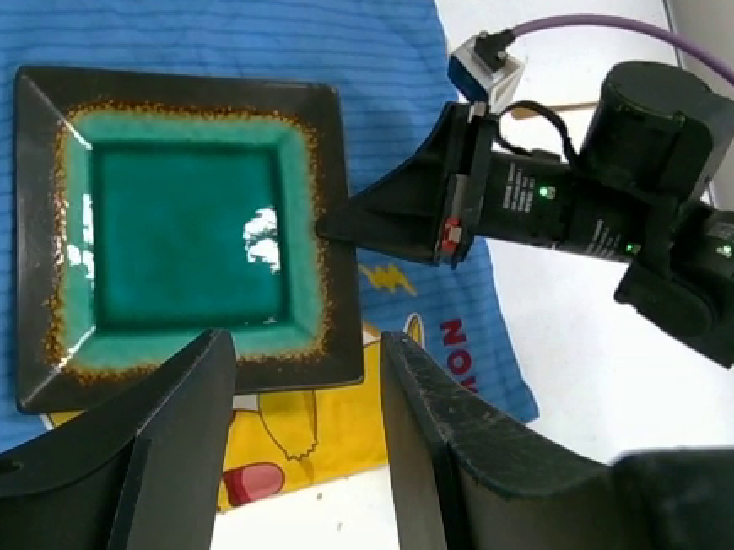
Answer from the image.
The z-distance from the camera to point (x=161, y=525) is 8.7 cm.
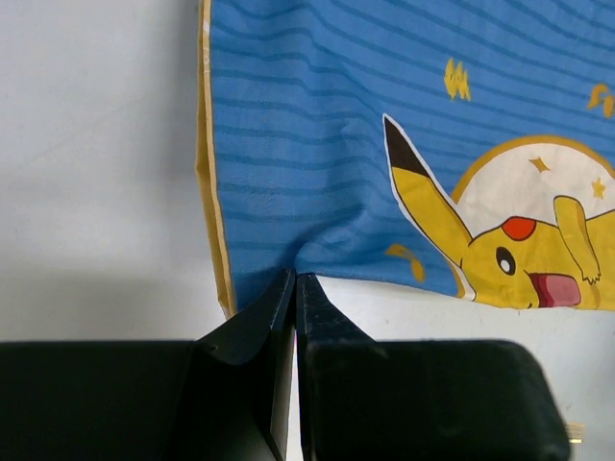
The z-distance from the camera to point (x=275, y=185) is 17.5 cm.
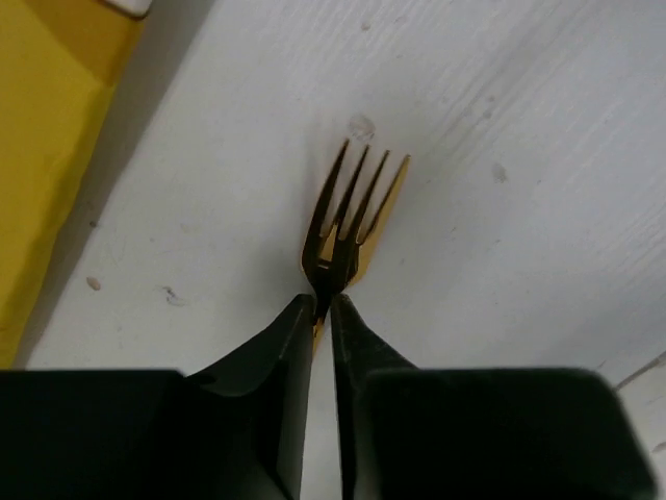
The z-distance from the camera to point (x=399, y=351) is 16.3 cm.
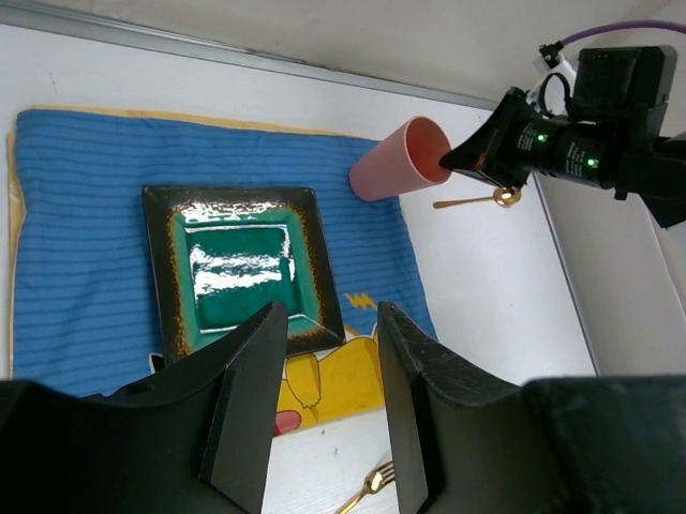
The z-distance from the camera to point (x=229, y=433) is 7.8 cm.
